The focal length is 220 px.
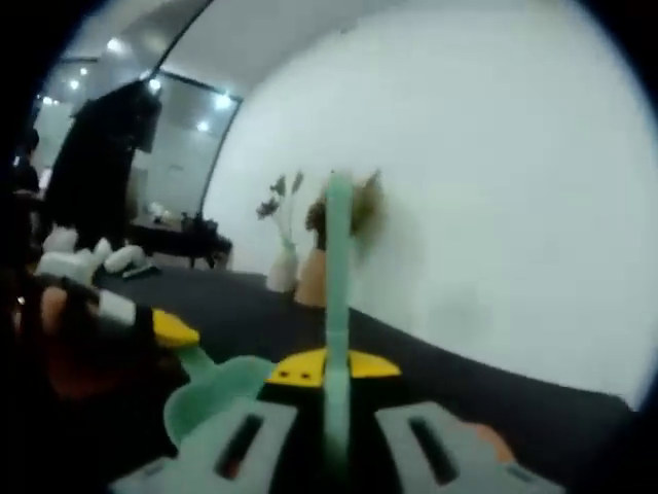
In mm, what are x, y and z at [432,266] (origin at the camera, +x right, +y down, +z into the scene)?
(213, 42, 457)

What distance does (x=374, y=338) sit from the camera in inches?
16.04

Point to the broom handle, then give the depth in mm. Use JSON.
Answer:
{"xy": [338, 279], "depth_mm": 75}

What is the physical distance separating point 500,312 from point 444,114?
0.515 m

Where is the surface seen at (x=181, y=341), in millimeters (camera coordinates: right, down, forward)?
(-129, 77, 130)

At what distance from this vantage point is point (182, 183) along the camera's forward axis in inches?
67.91

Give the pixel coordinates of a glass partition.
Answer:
(190, 154)

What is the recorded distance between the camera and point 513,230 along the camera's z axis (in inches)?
13.37

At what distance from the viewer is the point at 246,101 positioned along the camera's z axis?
1.753 metres

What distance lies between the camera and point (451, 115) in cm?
44.6

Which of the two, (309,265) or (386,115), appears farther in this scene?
(386,115)

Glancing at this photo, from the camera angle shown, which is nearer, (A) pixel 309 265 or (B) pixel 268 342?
(B) pixel 268 342

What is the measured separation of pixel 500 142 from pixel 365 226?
0.434 metres

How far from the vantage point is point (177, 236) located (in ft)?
3.113

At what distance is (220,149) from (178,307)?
224.3cm

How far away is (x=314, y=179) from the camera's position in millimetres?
773

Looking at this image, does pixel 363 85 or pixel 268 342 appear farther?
pixel 363 85

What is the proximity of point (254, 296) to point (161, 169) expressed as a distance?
6.903 feet

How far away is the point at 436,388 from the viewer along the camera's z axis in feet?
0.799
